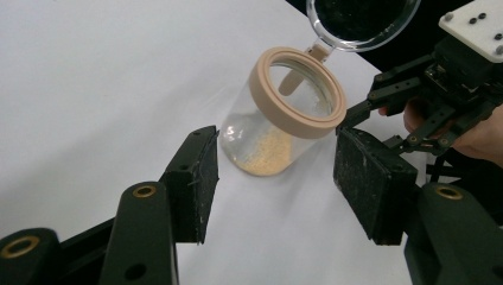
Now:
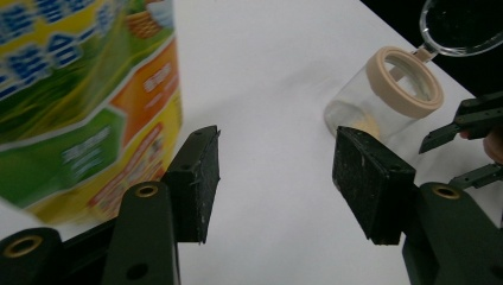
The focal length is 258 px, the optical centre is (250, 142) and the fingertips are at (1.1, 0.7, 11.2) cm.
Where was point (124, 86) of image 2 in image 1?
out of view
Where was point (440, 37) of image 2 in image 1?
[335, 28]
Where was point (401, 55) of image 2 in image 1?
[293, 56]
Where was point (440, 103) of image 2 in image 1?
[342, 115]
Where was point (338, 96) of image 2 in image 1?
[235, 110]
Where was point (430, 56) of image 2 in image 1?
[327, 53]
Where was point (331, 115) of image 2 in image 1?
[229, 135]
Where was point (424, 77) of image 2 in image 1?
[324, 81]
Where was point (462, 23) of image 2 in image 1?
[354, 11]
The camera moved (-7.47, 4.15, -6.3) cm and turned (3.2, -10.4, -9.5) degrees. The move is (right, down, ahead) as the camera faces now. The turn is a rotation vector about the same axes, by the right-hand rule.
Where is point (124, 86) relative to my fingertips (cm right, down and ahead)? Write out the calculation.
In image 1: out of view, so can't triangulate
Depth by eye ≈ 12.4 cm
Right of the camera = (x − centre x) × depth / focal length = (124 − 250) × 12.4 / 258 = -6.1 cm
Down from the camera = (y − centre y) × depth / focal length = (86 − 142) × 12.4 / 258 = -2.7 cm
Offset = (right, down, depth) − fingertips = (-6.1, -2.7, 12.4) − (1.1, 0.7, 11.2) = (-7.2, -3.4, 1.2) cm
Between the fingers? no
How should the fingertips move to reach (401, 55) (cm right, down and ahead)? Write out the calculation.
In image 1: (293, 56)
Lens distortion: small
Corrected for the turn = (293, 56) rotated by (-3.2, 10.4, 9.5) degrees = (355, 80)
Parallax in x = 355 − 401 = -46 px
Pixels from centre = 355 − 250 = 105 px
Depth = (focal length × move right − pixels from centre × move ahead) / parallax = (258 × (-7.47) − 105 × (-6.3)) / (-46) = (-1927.26 − (-661.5)) / (-46) = -1265.76 / (-46) = 27.5 cm
Right of the camera ≈ 16.3 cm
Down from the camera ≈ -9.4 cm
Offset = (right, down, depth) − fingertips = (16.3, -9.4, 27.5) − (1.1, 0.7, 11.2) = (15.2, -10.1, 16.3) cm
Between the fingers? no
